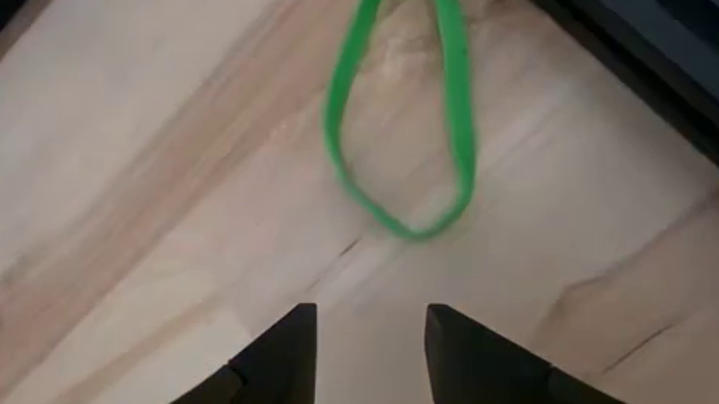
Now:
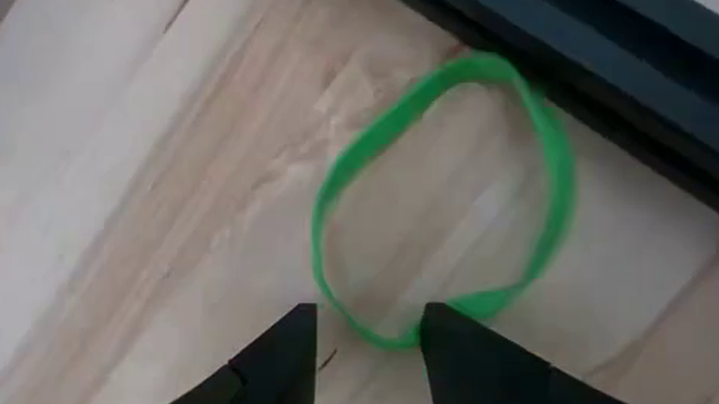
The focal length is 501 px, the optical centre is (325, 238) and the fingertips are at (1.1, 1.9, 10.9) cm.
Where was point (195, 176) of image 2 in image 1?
[261, 79]
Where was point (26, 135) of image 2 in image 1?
[127, 27]
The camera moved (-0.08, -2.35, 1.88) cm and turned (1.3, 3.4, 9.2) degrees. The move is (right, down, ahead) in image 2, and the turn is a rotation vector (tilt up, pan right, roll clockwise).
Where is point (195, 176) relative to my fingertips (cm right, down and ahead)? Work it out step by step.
In image 1: (261, 79)
Lens distortion: small
With the camera's turn undone = (261, 79) rotated by (-1.3, -3.4, -9.2) degrees = (207, 104)
Parallax in y = 104 - 176 = -72 px
Pixels from centre = 104 - 238 = -134 px
Depth = (focal length · move down - pixels from centre · move ahead) / parallax = (501 · (-2.35) - (-134) · 1.88) / (-72) = (-1177.35 - (-251.92)) / (-72) = -925.43 / (-72) = 12.9 cm
Right of the camera = (x - centre x) · depth / focal length = (195 - 325) · 12.9 / 501 = -3.3 cm
Down from the camera = (y - centre y) · depth / focal length = (176 - 238) · 12.9 / 501 = -1.6 cm
Offset = (right, down, depth) - fingertips = (-3.3, -1.6, 12.9) - (1.1, 1.9, 10.9) = (-4.4, -3.5, 2.0) cm
Between the fingers? no
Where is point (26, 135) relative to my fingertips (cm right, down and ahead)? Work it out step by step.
In image 1: (127, 27)
Lens distortion: small
With the camera's turn undone = (127, 27) rotated by (-1.3, -3.4, -9.2) degrees = (62, 72)
Parallax in y = 72 - 135 = -63 px
Pixels from centre = 72 - 238 = -166 px
Depth = (focal length · move down - pixels from centre · move ahead) / parallax = (501 · (-2.35) - (-166) · 1.88) / (-63) = (-1177.35 - (-312.08)) / (-63) = -865.27 / (-63) = 13.7 cm
Right of the camera = (x - centre x) · depth / focal length = (26 - 325) · 13.7 / 501 = -8.2 cm
Down from the camera = (y - centre y) · depth / focal length = (135 - 238) · 13.7 / 501 = -2.8 cm
Offset = (right, down, depth) - fingertips = (-8.2, -2.8, 13.7) - (1.1, 1.9, 10.9) = (-9.3, -4.7, 2.8) cm
Between the fingers? no
